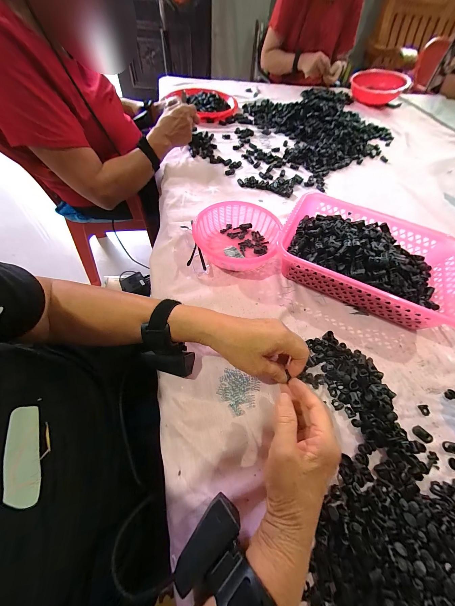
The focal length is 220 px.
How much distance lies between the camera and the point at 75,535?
240 mm

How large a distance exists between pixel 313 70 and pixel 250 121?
0.601m

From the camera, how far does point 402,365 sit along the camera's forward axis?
351mm

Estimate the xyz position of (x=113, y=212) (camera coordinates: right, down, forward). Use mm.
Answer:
(-355, -280, 694)

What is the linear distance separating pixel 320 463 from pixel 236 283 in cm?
28.6

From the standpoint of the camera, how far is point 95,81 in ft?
1.724

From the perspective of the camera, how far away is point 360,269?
0.354 metres

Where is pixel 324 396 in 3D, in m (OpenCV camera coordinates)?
(0.136, 0.132, 0.317)

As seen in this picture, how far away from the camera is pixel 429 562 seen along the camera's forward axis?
22.3cm

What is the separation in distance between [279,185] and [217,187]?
16.2 cm

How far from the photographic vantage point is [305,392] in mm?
266

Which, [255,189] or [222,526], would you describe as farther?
[255,189]

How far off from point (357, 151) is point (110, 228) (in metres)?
0.852

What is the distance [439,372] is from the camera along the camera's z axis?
34.6 cm

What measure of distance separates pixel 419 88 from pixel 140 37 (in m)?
1.961

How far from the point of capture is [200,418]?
28.8 cm

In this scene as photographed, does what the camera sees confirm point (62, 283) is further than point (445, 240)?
No

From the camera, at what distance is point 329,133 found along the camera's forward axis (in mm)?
721

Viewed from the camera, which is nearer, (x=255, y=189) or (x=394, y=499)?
(x=394, y=499)

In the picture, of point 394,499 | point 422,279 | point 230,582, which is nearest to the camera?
point 230,582

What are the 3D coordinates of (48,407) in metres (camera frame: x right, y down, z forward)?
(-0.218, 0.128, 0.272)

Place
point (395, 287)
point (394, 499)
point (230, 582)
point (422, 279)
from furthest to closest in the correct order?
point (422, 279) > point (395, 287) > point (394, 499) > point (230, 582)

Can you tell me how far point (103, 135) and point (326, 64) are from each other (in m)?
1.105
